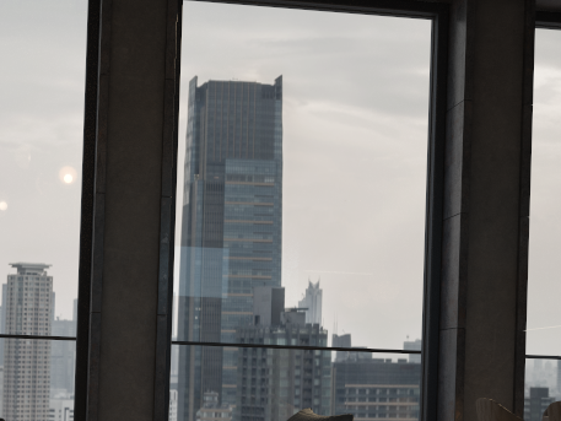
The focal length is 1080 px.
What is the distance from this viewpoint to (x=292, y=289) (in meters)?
5.90

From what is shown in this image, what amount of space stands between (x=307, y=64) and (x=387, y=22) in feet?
1.68

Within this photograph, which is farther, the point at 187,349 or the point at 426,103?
the point at 426,103

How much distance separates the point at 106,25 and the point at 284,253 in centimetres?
150

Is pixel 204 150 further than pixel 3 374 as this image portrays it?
Yes

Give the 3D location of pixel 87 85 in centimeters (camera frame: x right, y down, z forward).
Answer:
(-102, -65, 579)

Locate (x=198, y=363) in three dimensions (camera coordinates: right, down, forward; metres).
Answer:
(-0.43, 0.81, 5.72)

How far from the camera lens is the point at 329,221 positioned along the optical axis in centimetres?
601

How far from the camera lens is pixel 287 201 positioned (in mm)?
5973

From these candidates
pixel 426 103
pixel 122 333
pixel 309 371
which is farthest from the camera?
pixel 426 103

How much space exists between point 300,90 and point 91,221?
1353 mm

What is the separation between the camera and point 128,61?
5.63 metres

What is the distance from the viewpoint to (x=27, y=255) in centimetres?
562

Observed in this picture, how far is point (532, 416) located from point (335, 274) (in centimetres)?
137

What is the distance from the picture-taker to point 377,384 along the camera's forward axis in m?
5.92

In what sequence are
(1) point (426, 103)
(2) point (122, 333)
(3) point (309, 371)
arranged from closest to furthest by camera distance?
(2) point (122, 333) → (3) point (309, 371) → (1) point (426, 103)

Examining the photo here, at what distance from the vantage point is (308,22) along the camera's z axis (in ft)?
20.2

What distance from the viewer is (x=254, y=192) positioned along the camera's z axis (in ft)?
19.5

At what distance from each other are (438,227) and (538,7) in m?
1.35

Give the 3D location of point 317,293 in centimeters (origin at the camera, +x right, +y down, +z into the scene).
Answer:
(20, 45, 593)

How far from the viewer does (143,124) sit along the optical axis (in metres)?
5.59

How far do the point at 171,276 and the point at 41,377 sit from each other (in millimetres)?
868

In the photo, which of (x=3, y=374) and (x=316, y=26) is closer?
(x=3, y=374)
